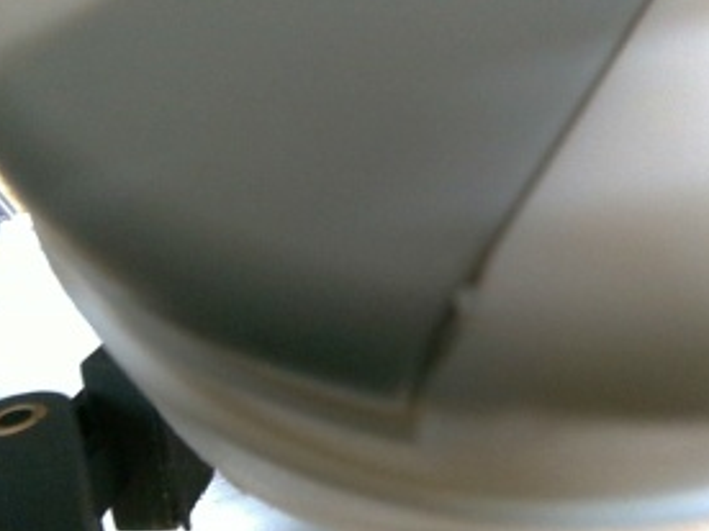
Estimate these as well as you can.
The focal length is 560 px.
Question: What's the depth of point <6, 345> in this frame?
(A) 0.083m
(B) 0.555m
(C) 0.156m
(D) 0.295m
Answer: (C) 0.156m

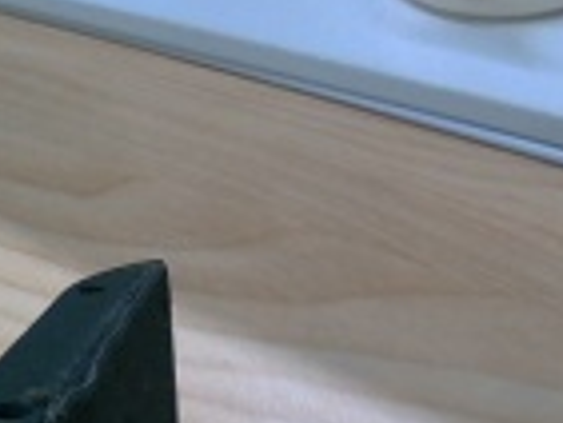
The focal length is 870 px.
Question: What's the depth of point <9, 129> in this frame?
(A) 0.492m
(B) 1.489m
(C) 0.856m
(D) 0.283m
Answer: (D) 0.283m

